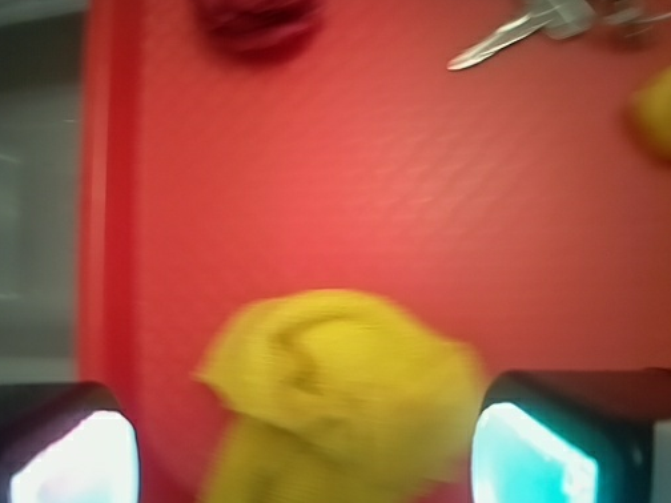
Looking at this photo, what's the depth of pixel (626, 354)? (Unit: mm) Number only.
159
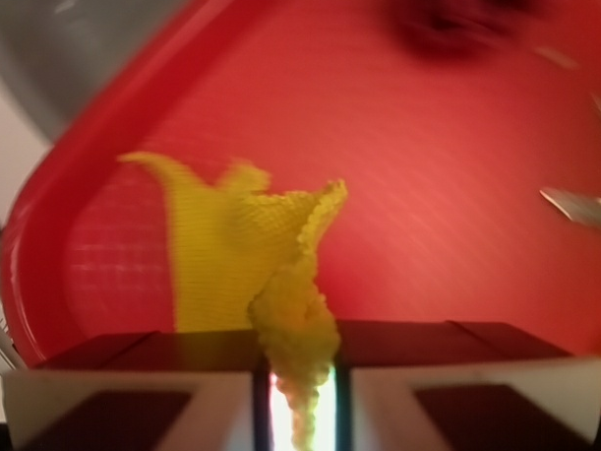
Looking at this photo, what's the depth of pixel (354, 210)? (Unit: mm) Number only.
122
